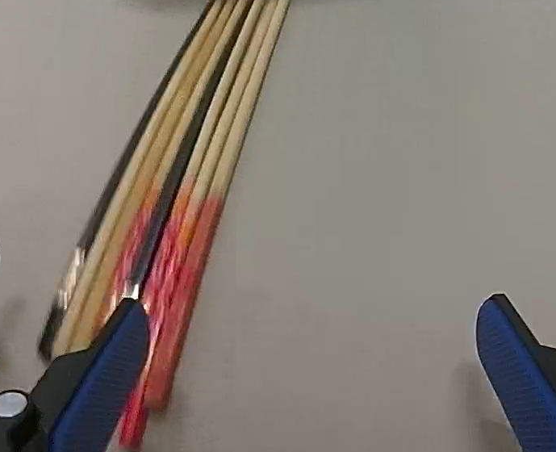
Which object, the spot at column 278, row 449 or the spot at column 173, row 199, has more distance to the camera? Probably the spot at column 173, row 199.
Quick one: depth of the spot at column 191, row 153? The depth is 19.1cm.
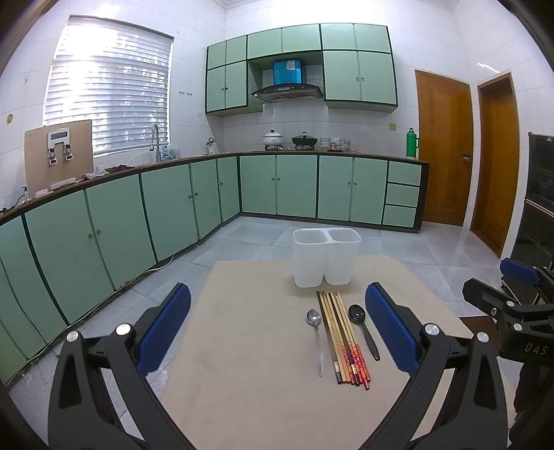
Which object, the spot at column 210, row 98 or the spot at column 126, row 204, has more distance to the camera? Probably the spot at column 210, row 98.
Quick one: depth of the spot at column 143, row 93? The depth is 139.5cm.
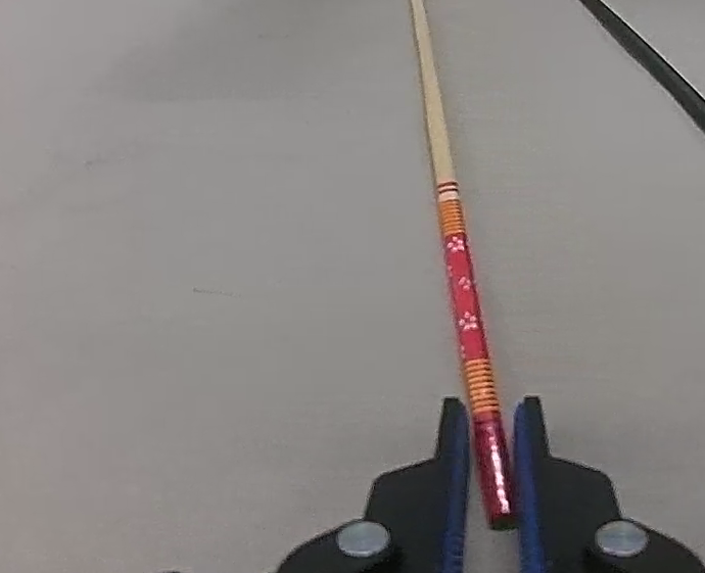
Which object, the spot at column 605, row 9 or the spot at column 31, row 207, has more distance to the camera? Probably the spot at column 605, row 9.
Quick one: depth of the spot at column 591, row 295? The depth is 13.6cm.
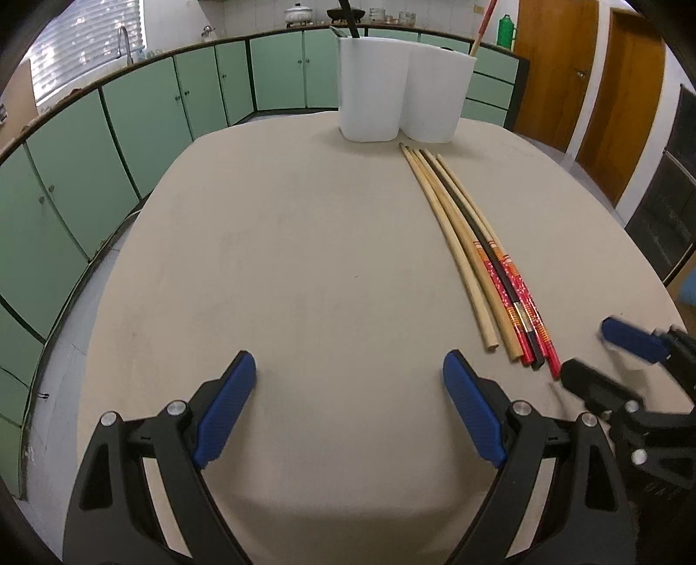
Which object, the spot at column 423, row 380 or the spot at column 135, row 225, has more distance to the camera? Probably the spot at column 135, row 225.
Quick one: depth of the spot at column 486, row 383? The depth is 8.3cm.
